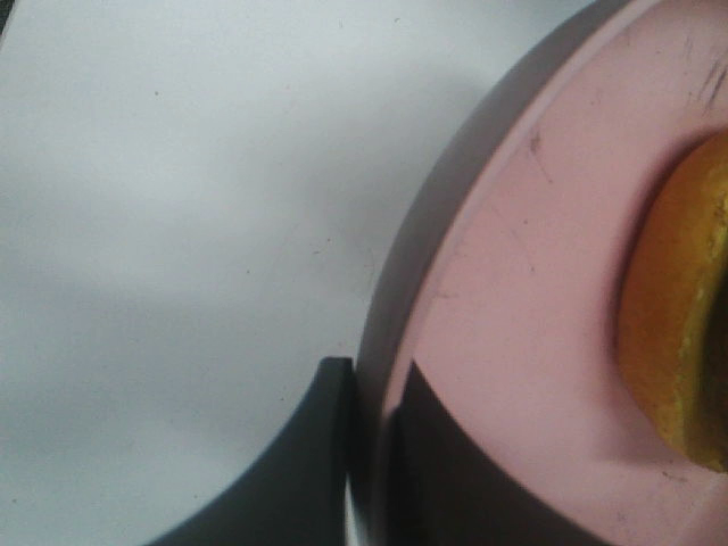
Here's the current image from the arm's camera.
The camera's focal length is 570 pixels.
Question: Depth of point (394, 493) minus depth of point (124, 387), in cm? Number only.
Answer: -13.4

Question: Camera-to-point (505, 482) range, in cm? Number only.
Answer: 7.3

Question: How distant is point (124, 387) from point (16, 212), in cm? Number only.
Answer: 7.9

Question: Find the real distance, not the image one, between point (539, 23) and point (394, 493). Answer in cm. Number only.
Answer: 24.6

